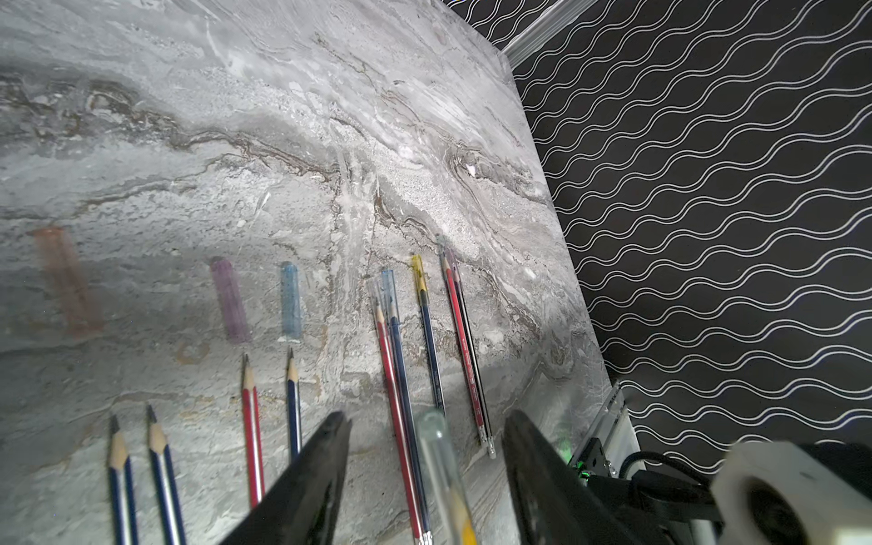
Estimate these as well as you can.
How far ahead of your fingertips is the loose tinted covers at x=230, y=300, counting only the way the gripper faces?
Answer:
Still 86 millimetres.
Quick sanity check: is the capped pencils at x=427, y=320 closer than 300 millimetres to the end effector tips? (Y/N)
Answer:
Y
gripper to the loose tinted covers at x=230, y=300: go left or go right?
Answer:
I'd say left.
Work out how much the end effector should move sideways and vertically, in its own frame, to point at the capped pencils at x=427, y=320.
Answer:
The gripper should go 1 millimetre to the left and 89 millimetres down.
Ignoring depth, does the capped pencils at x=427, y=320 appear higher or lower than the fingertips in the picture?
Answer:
The capped pencils at x=427, y=320 is higher in the picture.
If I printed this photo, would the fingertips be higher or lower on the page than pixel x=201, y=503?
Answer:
In the photo, the fingertips appear higher than pixel x=201, y=503.
